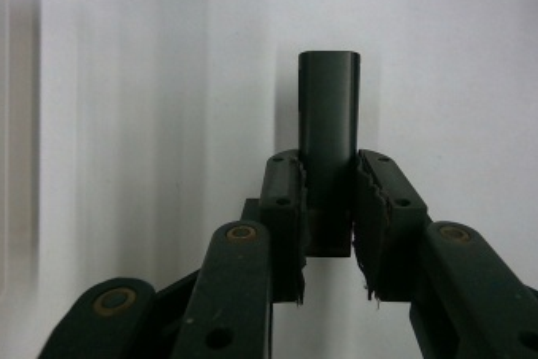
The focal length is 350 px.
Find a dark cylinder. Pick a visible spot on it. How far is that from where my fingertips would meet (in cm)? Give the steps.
Where the fingertips would meet: pixel (324, 191), depth ≈ 11.4 cm
Dark cylinder: pixel (329, 69), depth ≈ 8.8 cm
Forward = object depth − fingertip depth = 8.8 − 11.4 = -2.6 cm
Right of the fingertips ≈ -0.1 cm
Down from the fingertips ≈ -3.3 cm
Distance = √(forward² + right² + down²) = √((-2.6)² + (-0.1)² + (-3.3)²) = 4.2 cm
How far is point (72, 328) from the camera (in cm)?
5.0
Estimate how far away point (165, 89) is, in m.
0.130
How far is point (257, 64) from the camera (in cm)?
12.8
